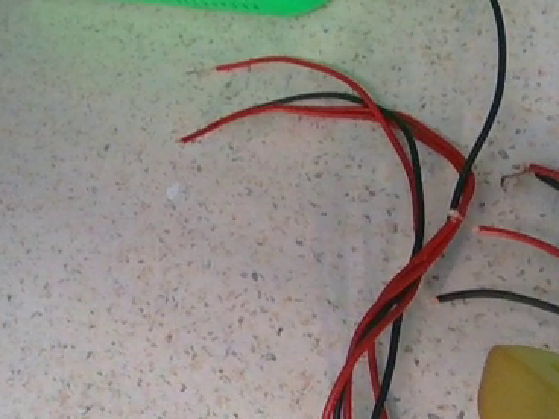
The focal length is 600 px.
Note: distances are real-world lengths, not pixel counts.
1. How far is the spot at pixel (195, 311) away from the spot at pixel (254, 111)?
109 mm
2. which is deeper the spot at pixel (87, 360) or the spot at pixel (163, 11)
the spot at pixel (163, 11)
3. If you measured straight from the spot at pixel (457, 274) to the spot at pixel (87, 360) with a ruler, what would you get?
183 mm
4. what is distance of the spot at pixel (306, 290) to the camera
274 mm
5. Need depth of the spot at pixel (457, 274) from the camera.
253 mm
6. Need depth of the spot at pixel (195, 311) from the camera.
290 mm
7. Please estimate how far the spot at pixel (26, 208) lies from the spot at pixel (306, 290).
194 mm
8. Find the depth of the spot at pixel (254, 111).
318 mm
